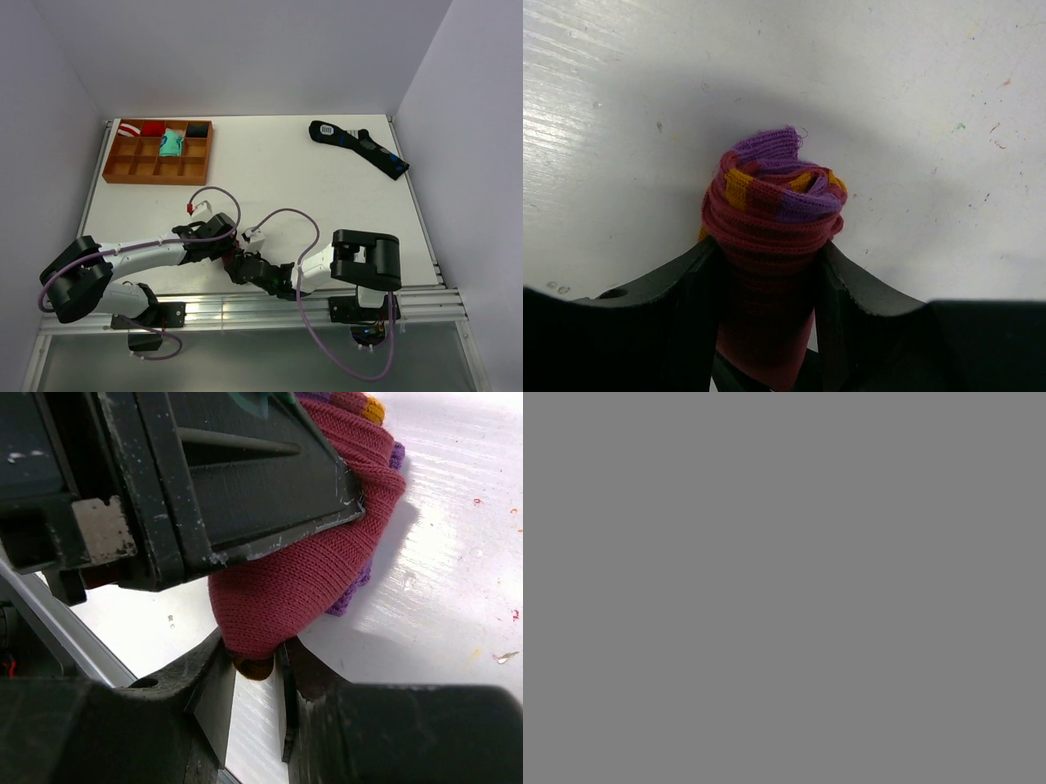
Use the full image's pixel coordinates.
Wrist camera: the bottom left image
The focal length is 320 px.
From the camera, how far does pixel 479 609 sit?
0.369 ft

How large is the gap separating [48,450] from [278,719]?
0.13 metres

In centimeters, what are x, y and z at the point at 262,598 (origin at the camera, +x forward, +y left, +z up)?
(9.8, 0.2, -0.4)

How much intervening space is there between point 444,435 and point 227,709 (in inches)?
5.32

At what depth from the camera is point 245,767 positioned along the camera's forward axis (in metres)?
0.15

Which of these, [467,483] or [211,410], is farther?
[467,483]

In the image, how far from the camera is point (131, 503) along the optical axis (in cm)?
4.6

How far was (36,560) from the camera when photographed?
0.05 metres

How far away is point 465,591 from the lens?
0.378 ft

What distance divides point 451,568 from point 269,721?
10.1 centimetres

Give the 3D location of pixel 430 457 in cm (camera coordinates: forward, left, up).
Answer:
(12.5, -6.3, 5.0)

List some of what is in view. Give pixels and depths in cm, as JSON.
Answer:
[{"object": "sock", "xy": [310, 571], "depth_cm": 9.8}]

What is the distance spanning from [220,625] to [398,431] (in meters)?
0.11

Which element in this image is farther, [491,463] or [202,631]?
[202,631]

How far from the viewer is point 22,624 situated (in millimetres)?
250

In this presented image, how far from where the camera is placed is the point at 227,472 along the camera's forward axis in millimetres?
70

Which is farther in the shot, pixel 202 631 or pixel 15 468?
pixel 202 631

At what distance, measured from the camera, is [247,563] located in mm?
97
